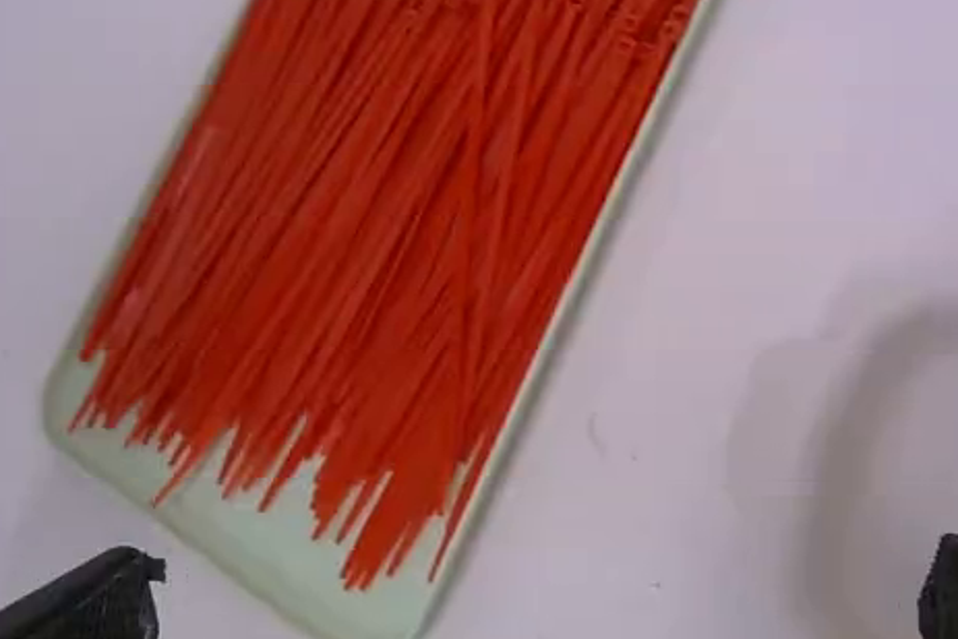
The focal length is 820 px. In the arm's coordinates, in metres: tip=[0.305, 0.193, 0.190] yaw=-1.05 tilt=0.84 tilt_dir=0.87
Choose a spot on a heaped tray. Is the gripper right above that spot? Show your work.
Heaped tray: at (346, 617)
Going straight down, the gripper lands at: (774, 571)
Error right in the picture ≈ -0.180 m
Error up in the picture ≈ -0.018 m
Picture right, in the arm's axes = (cos(yaw), sin(yaw)) = (cos(-1.05), sin(-1.05)) = (0.498, -0.867)
Picture up, in the arm's axes = (-sin(yaw), cos(yaw)) = (0.867, 0.498)
Move = error right × picture right + error up × picture up = -0.180 × (0.498, -0.867) + (-0.018) × (0.867, 0.498) = (-0.105, 0.147) m
Goal = tip + move = (0.305, 0.193) + (-0.105, 0.147) = (0.200, 0.340) m
Distance to move = √((-0.105)² + 0.147²) = 0.181 m
Lined up (within 0.02 m)? 0.181 ≥ 0.02, so no
